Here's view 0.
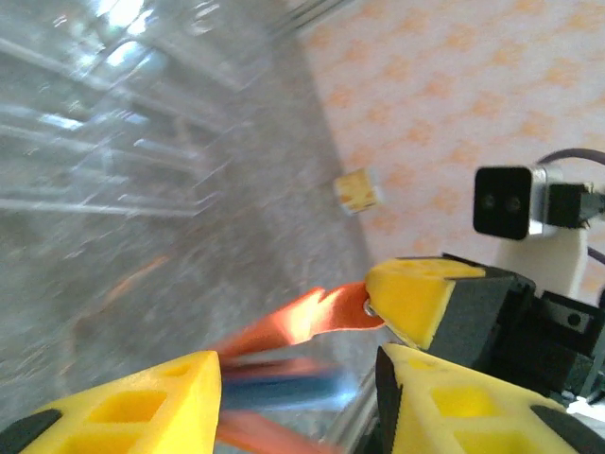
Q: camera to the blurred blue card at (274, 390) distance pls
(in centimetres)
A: 10.8 cm
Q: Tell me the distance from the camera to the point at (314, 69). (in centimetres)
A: 82.3 cm
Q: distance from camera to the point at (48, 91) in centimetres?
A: 20.8 cm
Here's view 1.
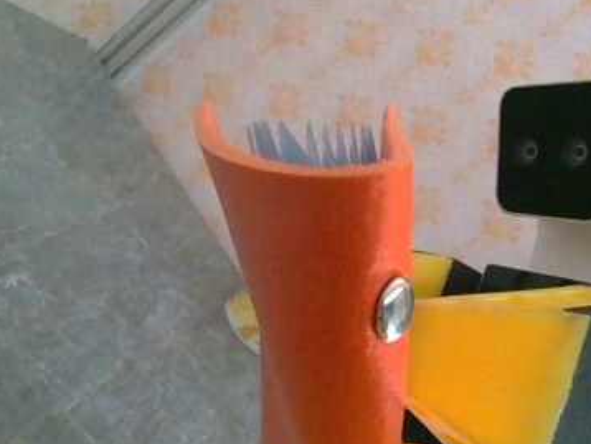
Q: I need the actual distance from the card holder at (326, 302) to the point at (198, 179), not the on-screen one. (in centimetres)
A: 82.7 cm
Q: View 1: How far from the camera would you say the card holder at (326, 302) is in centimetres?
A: 6.0 cm
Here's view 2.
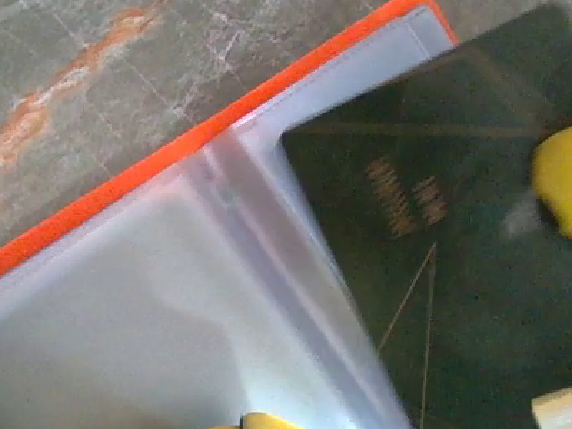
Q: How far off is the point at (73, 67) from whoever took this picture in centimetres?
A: 10.8 cm
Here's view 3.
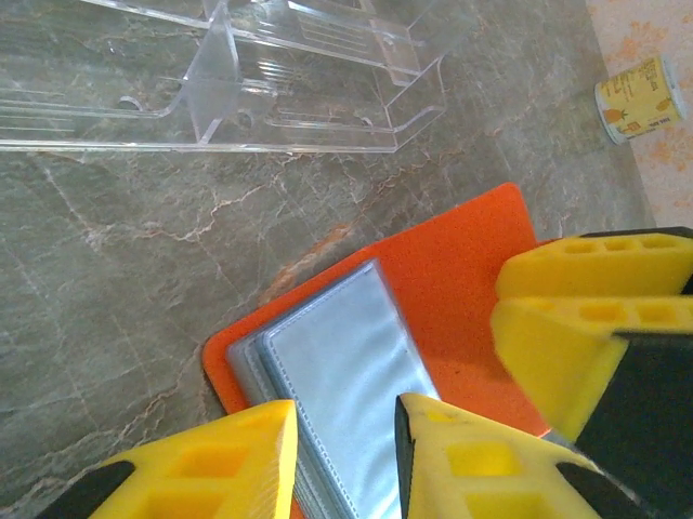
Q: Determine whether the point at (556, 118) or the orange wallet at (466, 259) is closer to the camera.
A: the orange wallet at (466, 259)
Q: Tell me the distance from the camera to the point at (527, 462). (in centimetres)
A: 6.3 cm
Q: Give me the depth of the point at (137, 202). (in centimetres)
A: 11.6 cm
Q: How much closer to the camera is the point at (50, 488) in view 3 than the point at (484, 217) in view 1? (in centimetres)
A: 64.7 cm
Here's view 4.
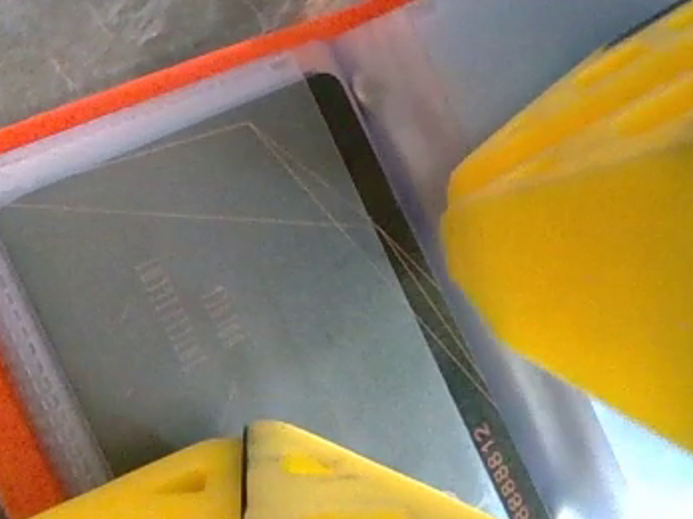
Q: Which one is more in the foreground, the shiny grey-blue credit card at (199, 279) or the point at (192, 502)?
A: the point at (192, 502)
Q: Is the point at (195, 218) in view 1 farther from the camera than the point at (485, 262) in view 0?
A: yes
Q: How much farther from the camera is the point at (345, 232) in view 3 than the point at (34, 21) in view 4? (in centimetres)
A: 6.5 cm
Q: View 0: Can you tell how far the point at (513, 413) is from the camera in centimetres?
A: 6.0 cm
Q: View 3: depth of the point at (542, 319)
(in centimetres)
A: 11.7 cm
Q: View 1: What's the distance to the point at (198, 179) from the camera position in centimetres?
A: 87.4 cm
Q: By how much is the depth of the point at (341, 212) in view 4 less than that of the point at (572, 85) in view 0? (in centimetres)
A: 51.4 cm
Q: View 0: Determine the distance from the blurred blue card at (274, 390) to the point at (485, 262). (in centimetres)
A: 67.0 cm
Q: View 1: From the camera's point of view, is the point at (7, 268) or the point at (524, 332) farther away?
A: the point at (7, 268)
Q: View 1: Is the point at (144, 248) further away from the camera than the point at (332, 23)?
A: no
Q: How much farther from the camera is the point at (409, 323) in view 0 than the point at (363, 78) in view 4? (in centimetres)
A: 5.3 cm
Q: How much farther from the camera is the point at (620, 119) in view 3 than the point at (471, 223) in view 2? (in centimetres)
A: 34.7 cm
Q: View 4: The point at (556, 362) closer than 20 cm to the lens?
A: yes
